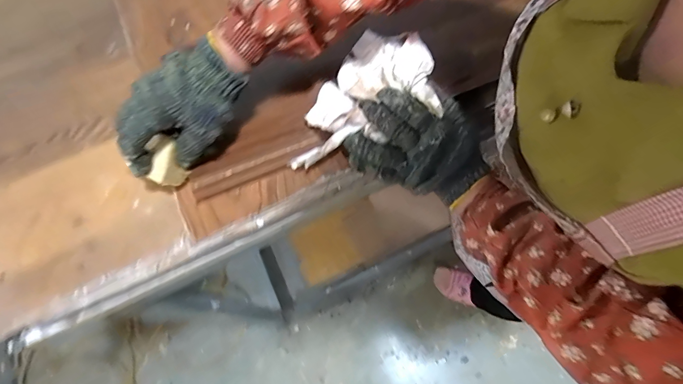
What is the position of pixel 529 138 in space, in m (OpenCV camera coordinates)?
(0.143, -0.041, 0.267)

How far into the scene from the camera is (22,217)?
403mm

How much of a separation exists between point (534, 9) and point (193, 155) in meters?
0.32

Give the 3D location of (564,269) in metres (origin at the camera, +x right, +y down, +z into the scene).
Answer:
(0.189, 0.066, 0.298)

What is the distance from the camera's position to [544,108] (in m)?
0.25

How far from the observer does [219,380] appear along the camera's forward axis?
1094 mm

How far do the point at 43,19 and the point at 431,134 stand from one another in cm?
59.1

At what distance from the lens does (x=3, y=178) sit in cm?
42.5

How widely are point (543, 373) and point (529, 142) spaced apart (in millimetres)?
1082

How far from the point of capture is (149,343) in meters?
1.11

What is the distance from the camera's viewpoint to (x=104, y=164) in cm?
42.0

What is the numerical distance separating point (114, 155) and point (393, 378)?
984 mm

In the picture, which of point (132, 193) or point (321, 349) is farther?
point (321, 349)

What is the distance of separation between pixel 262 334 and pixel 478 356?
26.70 inches

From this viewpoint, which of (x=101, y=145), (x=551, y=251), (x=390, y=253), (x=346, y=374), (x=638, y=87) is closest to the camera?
(x=638, y=87)

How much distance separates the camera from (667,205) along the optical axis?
176 mm

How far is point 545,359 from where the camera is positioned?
106.4 cm

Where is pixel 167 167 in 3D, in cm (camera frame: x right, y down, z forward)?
(-17.6, -2.5, 35.6)

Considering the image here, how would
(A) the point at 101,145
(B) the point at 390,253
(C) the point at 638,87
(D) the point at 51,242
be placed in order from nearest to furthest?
(C) the point at 638,87
(D) the point at 51,242
(A) the point at 101,145
(B) the point at 390,253

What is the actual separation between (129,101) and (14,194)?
0.24 m

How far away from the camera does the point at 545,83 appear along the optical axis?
250 mm

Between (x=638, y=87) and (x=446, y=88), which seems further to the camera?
(x=446, y=88)
